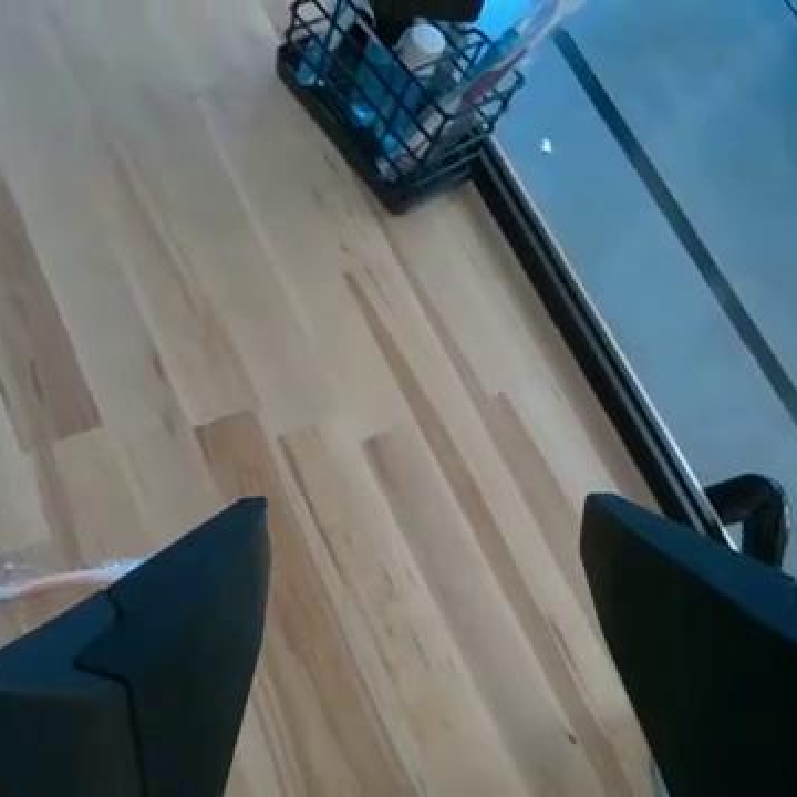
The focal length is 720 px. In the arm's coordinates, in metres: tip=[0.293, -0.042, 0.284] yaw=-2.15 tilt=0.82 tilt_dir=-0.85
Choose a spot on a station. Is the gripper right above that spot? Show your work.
Station: pixel (401, 89)
Where the gripper would land: (232, 661)
Offset right in the picture ≈ 0.076 m
Offset up in the picture ≈ 0.352 m
Picture right, in the arm's axes = (cos(yaw), sin(yaw)) = (cos(-2.15), sin(-2.15)) = (-0.547, -0.837)
Picture up, in the arm's axes = (-sin(yaw), cos(yaw)) = (0.837, -0.547)
Move = offset right × picture right + offset up × picture up = 0.076 × (-0.547, -0.837) + 0.352 × (0.837, -0.547) = (0.253, -0.256) m
Target = tip + move = (0.293, -0.042) + (0.253, -0.256) = (0.546, -0.298) m
Distance to move = √(0.253² + (-0.256)²) = 0.360 m
Lined up (within 0.02 m)? 0.360 ≥ 0.02, so no
